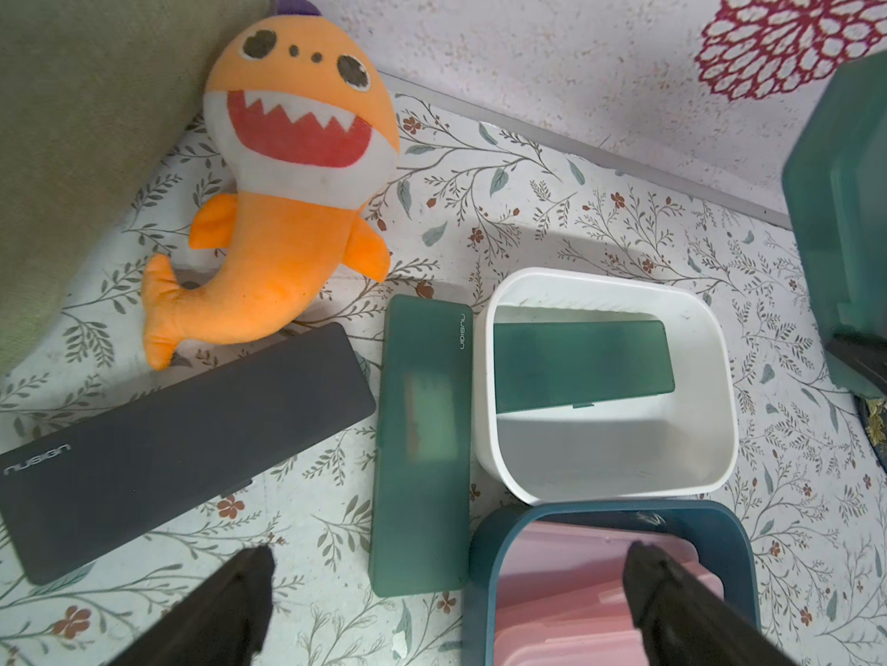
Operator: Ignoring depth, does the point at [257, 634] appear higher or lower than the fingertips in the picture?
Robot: lower
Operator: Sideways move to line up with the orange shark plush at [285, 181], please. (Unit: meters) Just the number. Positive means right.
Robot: -0.100
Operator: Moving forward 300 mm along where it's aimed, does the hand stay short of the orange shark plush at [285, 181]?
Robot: no
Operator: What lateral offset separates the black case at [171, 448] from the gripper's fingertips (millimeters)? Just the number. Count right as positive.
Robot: -169
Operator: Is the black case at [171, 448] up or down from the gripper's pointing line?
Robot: down
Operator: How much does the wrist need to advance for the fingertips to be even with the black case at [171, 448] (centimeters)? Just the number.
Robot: 11.7
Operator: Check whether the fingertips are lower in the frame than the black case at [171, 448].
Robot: yes
